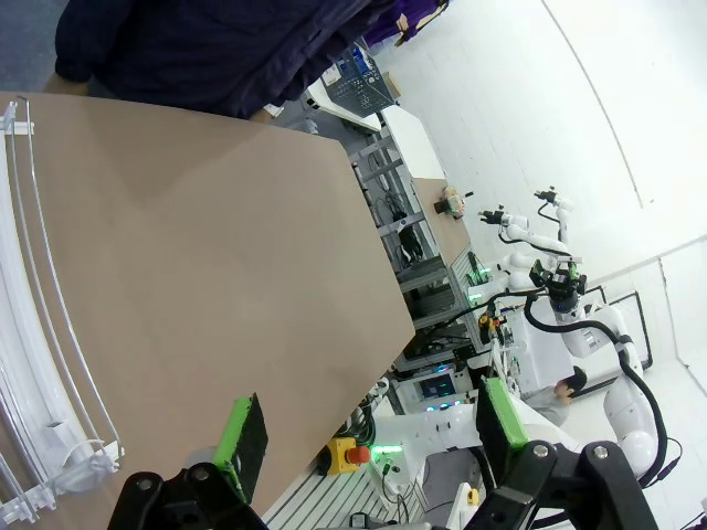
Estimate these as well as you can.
The 3D distance between the spot at pixel 650,334 and the spot at pixel 383,354 comes to 3.99 metres.
From the viewpoint of this photo, the spot at pixel 415,152 is 2.69 metres away.
Taking depth into account, the spot at pixel 231,366 and the spot at pixel 637,101 are 4.41 metres apart.
The distance of the spot at pixel 415,152 from the spot at pixel 474,332 is about 1.30 metres.
The estimated depth of the spot at pixel 637,101 from the camera is 3.09 metres.
The spot at pixel 584,88 appears at a camera distance of 3.32 metres.
The photo places the spot at pixel 383,354 at a depth of 0.90 metres.
